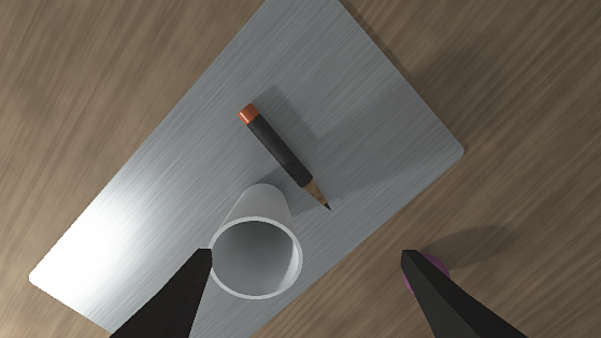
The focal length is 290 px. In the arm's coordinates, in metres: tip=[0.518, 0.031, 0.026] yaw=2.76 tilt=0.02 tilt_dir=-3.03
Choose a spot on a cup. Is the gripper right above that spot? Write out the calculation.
Cup: at (257, 245)
Spot straight below the gripper: (295, 175)
Gap right in the image ≈ -0.034 m
Gap up in the image ≈ -0.060 m
Image right, in the arm's axes = (cos(yaw), sin(yaw)) = (cos(2.76), sin(2.76)) = (-0.928, 0.372)
Image up, in the arm's axes = (-sin(yaw), cos(yaw)) = (-0.372, -0.928)
Move = gap right × image right + gap up × image up = -0.034 × (-0.928, 0.372) + (-0.060) × (-0.372, -0.928) = (0.054, 0.043) m
Goal = tip + move = (0.518, 0.031) + (0.054, 0.043) = (0.572, 0.074) m
Length of the move = √(0.054² + 0.043²) = 0.069 m
Lined up (within 0.02 m)? 0.069 ≥ 0.02, so no
